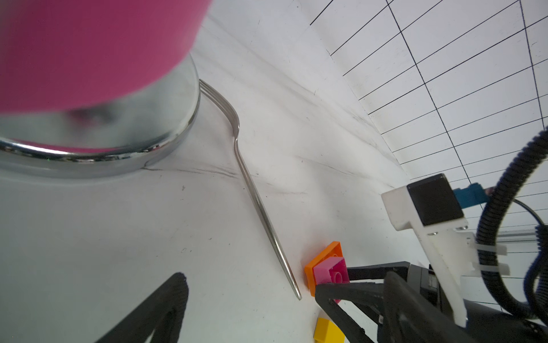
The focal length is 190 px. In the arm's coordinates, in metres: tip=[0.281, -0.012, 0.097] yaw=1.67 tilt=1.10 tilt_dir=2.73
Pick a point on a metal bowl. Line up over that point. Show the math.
Metal bowl: pixel (118, 142)
Spot straight below the gripper: (210, 275)
Error right in the image: about -0.077 m
Error up in the image: about 0.070 m
Image right, in the arm's axes = (cos(yaw), sin(yaw)) = (cos(1.67), sin(1.67)) = (-0.099, 0.995)
Image up, in the arm's axes = (-sin(yaw), cos(yaw)) = (-0.995, -0.099)
Move = error right * image right + error up * image up = -0.077 * (-0.099, 0.995) + 0.070 * (-0.995, -0.099) = (-0.062, -0.084) m
Goal = tip + move = (0.281, -0.012) + (-0.062, -0.084) = (0.219, -0.096) m
Length of the move = sqrt((-0.062)^2 + (-0.084)^2) = 0.104 m
Already lined up (within 0.02 m)? 0.104 >= 0.02, so no
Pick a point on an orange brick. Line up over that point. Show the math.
Orange brick: pixel (322, 261)
Spot straight below the gripper: (210, 275)
Error right in the image: about 0.117 m
Error up in the image: about 0.011 m
Image right, in the arm's axes = (cos(yaw), sin(yaw)) = (cos(1.67), sin(1.67)) = (-0.099, 0.995)
Image up, in the arm's axes = (-sin(yaw), cos(yaw)) = (-0.995, -0.099)
Move = error right * image right + error up * image up = 0.117 * (-0.099, 0.995) + 0.011 * (-0.995, -0.099) = (-0.023, 0.115) m
Goal = tip + move = (0.281, -0.012) + (-0.023, 0.115) = (0.258, 0.103) m
Length of the move = sqrt((-0.023)^2 + 0.115^2) = 0.117 m
Already lined up (within 0.02 m)? 0.117 >= 0.02, so no
